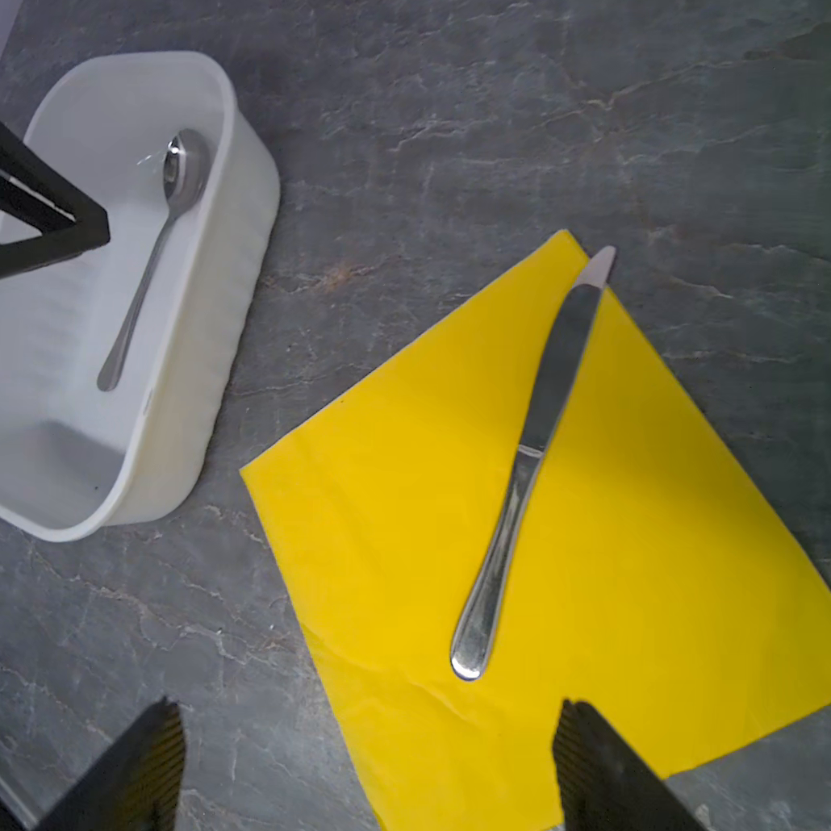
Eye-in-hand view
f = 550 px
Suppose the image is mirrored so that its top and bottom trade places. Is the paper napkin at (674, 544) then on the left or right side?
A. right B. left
A. right

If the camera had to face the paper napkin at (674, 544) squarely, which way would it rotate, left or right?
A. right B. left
A. right

